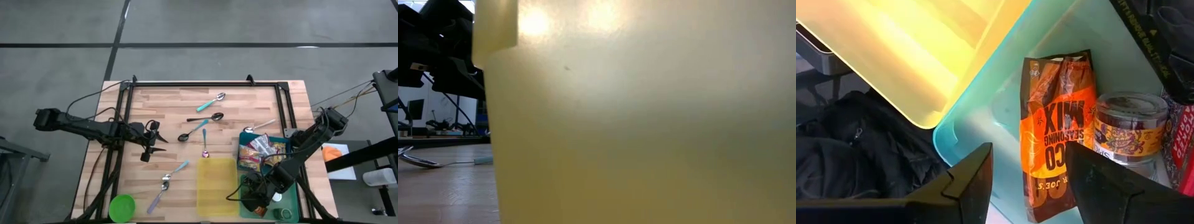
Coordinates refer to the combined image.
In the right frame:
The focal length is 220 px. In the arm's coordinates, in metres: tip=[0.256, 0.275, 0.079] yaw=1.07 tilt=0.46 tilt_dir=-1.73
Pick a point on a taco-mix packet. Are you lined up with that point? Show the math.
Taco-mix packet: pixel (1058, 131)
Spot straight below the gripper: (1054, 121)
Error right in the picture: about 0.003 m
Error up in the picture: about -0.007 m
Picture right, in the arm's axes = (cos(yaw), sin(yaw)) = (cos(1.07), sin(1.07)) = (0.480, 0.877)
Picture up, in the arm's axes = (-sin(yaw), cos(yaw)) = (-0.877, 0.480)
Move = error right * picture right + error up * picture up = 0.003 * (0.480, 0.877) + (-0.007) * (-0.877, 0.480) = (0.008, -0.001) m
Goal = tip + move = (0.256, 0.275) + (0.008, -0.001) = (0.264, 0.274) m
Distance to move = sqrt(0.008^2 + (-0.001)^2) = 0.008 m
Lined up (within 0.02 m)? 0.008 < 0.02, so yes
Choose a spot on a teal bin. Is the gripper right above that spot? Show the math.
Teal bin: pixel (975, 134)
Spot straight below the gripper: (1054, 121)
Error right in the picture: about -0.089 m
Error up in the picture: about -0.058 m
Picture right, in the arm's axes = (cos(yaw), sin(yaw)) = (cos(1.07), sin(1.07)) = (0.480, 0.877)
Picture up, in the arm's axes = (-sin(yaw), cos(yaw)) = (-0.877, 0.480)
Move = error right * picture right + error up * picture up = -0.089 * (0.480, 0.877) + (-0.058) * (-0.877, 0.480) = (0.008, -0.106) m
Goal = tip + move = (0.256, 0.275) + (0.008, -0.106) = (0.264, 0.169) m
Distance to move = sqrt(0.008^2 + (-0.106)^2) = 0.106 m
Lined up (within 0.02 m)? 0.106 >= 0.02, so no
